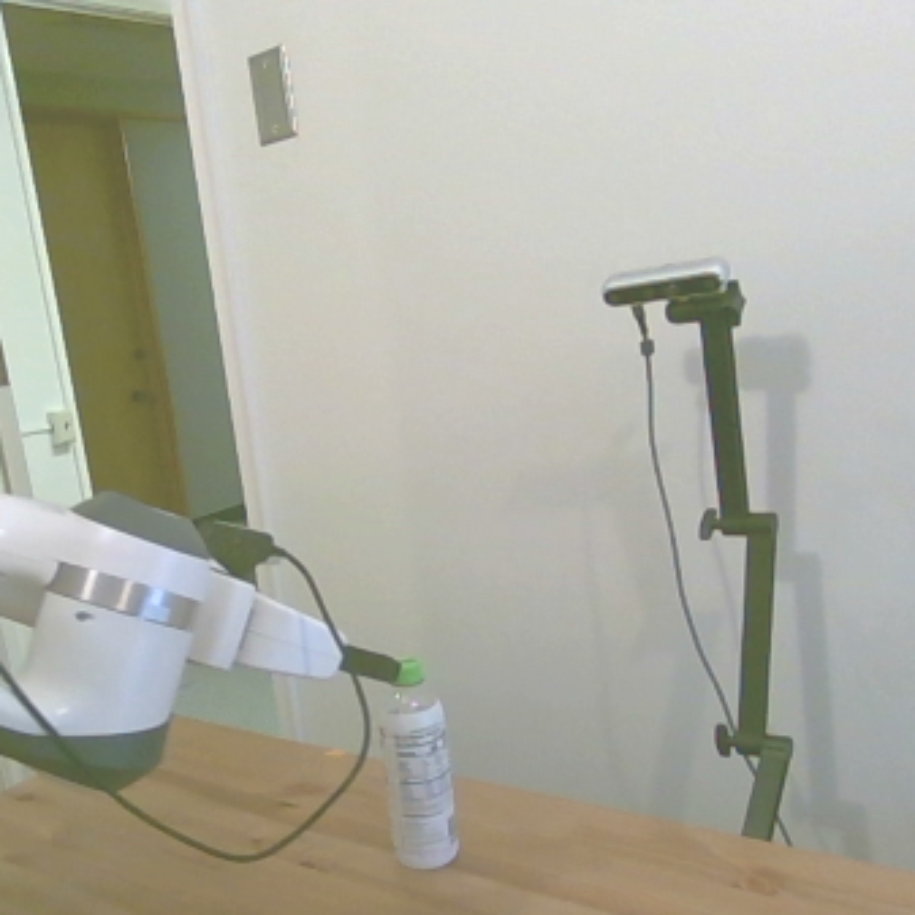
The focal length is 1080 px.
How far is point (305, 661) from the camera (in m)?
0.748
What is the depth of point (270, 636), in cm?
73.6
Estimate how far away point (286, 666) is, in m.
0.742
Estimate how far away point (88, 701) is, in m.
0.625
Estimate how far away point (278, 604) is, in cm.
73.7
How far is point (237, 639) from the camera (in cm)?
72.8
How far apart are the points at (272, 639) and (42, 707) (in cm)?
17.7
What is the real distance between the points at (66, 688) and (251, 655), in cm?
14.9
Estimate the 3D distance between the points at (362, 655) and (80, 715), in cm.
27.3
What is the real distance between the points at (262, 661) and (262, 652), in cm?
0.6
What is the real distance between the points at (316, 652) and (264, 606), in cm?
5.0
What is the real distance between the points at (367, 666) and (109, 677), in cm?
26.7
